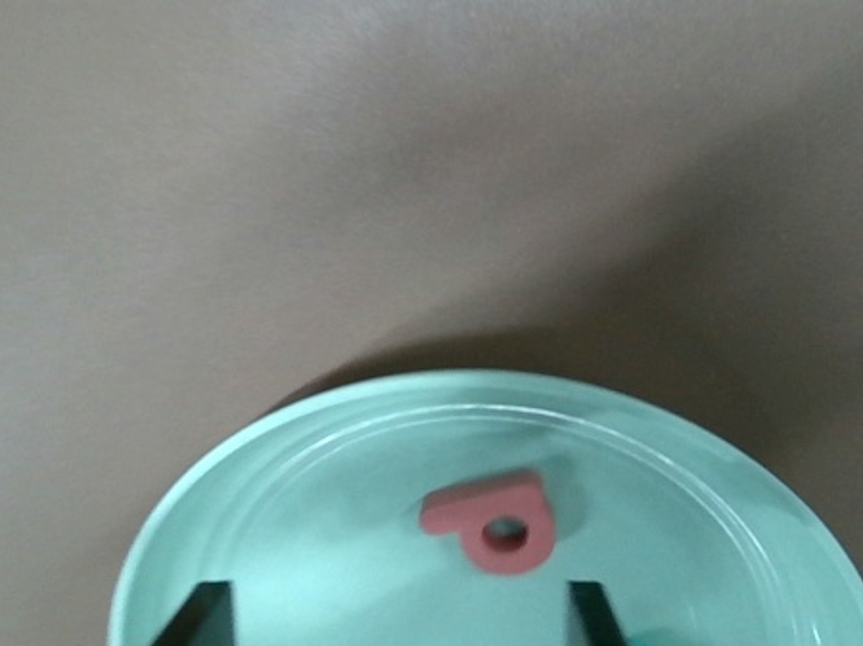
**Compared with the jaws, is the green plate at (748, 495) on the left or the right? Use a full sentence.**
Relative to the gripper, the green plate at (748, 495) is on the right.

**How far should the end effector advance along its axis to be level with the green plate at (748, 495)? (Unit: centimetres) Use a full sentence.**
Counting only the direction the gripper points, the green plate at (748, 495) is ahead of the jaw tips by 0.6 cm.

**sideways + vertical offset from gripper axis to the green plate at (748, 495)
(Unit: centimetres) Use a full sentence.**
The in-plane displacement from the gripper axis to the green plate at (748, 495) amounts to 7.9 cm right and 2.4 cm up.

